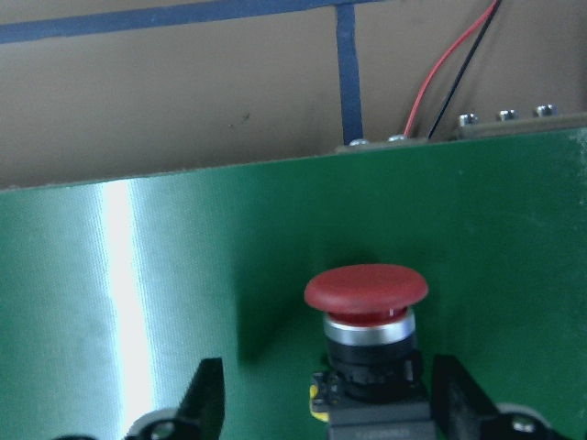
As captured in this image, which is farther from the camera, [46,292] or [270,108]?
[270,108]

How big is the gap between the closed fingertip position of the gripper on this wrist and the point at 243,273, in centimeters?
4.9

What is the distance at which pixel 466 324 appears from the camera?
0.528 feet

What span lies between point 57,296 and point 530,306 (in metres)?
0.182

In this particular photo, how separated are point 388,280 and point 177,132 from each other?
0.146 metres

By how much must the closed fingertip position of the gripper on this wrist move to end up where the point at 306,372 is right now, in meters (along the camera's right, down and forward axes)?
(-0.007, 0.002, 0.005)

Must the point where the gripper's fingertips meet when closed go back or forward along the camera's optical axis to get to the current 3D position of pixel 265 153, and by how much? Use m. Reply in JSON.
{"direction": "forward", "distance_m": 0.070}

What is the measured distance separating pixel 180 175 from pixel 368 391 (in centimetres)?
10.2

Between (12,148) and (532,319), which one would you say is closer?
(532,319)

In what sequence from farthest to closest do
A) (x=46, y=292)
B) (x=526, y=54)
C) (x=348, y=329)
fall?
(x=526, y=54)
(x=46, y=292)
(x=348, y=329)

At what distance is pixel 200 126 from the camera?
23.1cm

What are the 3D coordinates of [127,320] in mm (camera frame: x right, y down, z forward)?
(-66, 39, 167)

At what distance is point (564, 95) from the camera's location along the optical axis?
0.221 meters

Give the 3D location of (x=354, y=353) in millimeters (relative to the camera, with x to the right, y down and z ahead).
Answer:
(19, 44, 141)

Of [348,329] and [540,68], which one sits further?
[540,68]

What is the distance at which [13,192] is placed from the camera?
6.53 inches

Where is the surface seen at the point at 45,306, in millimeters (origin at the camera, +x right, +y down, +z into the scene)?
(-99, 34, 169)

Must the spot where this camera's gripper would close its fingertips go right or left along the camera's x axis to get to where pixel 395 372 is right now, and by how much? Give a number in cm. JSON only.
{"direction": "right", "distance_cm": 2.1}

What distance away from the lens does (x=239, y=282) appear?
0.164m

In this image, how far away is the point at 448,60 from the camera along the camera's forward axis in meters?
0.223

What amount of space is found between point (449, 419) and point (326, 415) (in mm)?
40

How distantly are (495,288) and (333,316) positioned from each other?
0.208 ft

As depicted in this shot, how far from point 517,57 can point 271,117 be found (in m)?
0.132

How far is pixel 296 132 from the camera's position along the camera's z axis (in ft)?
0.749

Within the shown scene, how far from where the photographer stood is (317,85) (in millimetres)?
226

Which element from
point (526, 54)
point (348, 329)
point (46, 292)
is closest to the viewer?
point (348, 329)

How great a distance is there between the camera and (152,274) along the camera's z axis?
165 millimetres
